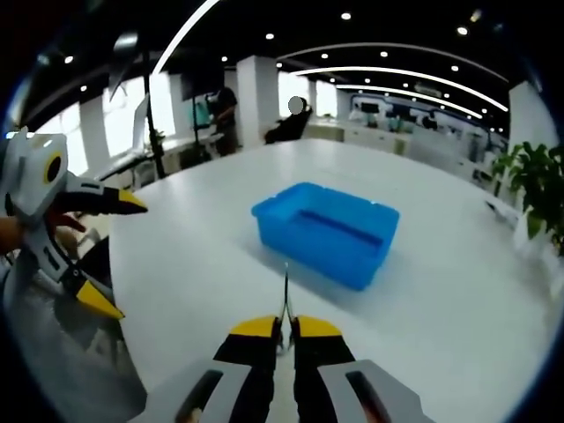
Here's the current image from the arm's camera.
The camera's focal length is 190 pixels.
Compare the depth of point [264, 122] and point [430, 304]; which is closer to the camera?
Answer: point [430, 304]
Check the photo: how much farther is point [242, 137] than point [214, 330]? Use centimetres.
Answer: 383.6 cm
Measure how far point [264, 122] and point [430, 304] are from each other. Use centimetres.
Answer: 433.4 cm
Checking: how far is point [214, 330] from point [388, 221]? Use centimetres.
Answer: 25.5 cm
